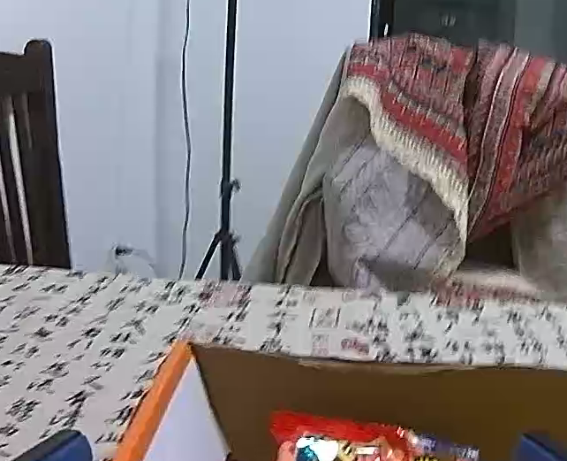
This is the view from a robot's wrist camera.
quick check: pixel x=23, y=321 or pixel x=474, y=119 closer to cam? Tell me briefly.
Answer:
I'd say pixel x=23, y=321.
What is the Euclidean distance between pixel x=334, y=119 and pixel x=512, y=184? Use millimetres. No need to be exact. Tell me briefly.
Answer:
~330 mm
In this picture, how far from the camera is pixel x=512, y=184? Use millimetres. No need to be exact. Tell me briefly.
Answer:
Roughly 1036 mm.
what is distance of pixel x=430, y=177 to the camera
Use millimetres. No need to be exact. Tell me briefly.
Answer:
Looks like 1020 mm.
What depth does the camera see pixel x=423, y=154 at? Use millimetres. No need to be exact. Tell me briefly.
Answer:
Roughly 1048 mm.
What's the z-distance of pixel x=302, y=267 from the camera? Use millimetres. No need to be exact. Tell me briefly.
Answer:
1165 mm.
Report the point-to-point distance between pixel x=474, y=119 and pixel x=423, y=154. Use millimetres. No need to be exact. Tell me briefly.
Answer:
Around 105 mm, point to point.
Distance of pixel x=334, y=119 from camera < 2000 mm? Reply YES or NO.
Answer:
YES.
